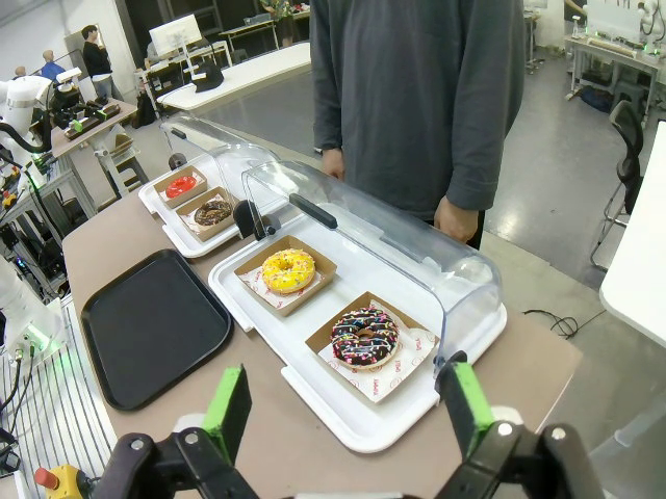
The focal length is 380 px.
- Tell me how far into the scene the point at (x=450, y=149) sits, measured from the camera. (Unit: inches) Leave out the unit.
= 25.6
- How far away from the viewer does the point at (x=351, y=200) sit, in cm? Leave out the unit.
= 50.2
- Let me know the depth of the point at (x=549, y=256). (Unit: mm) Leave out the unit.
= 1732
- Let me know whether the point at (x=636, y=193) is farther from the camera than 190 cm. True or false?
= false
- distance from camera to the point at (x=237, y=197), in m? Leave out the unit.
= 0.836
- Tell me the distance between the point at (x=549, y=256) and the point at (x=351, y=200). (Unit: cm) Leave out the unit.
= 165.3
